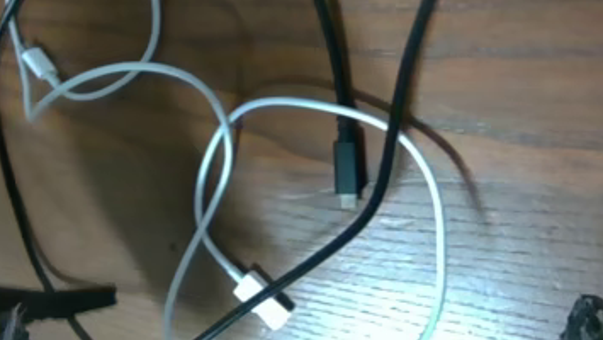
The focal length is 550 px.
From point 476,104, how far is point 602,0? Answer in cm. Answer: Measured in 3D, the distance from point 476,104 to point 602,0 is 5.0 cm.
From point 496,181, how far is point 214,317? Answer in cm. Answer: Measured in 3D, the distance from point 496,181 to point 214,317 is 14.6 cm.
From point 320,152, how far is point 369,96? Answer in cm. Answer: Measured in 3D, the distance from point 320,152 to point 369,96 is 3.1 cm.
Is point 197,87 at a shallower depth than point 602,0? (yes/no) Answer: No
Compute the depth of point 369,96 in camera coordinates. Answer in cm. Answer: Point 369,96 appears at a camera distance of 21.5 cm.
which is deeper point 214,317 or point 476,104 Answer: Of point 214,317 and point 476,104, the more distant from the viewpoint is point 214,317.
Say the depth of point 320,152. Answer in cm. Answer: Relative to the camera, point 320,152 sits at a depth of 22.8 cm.
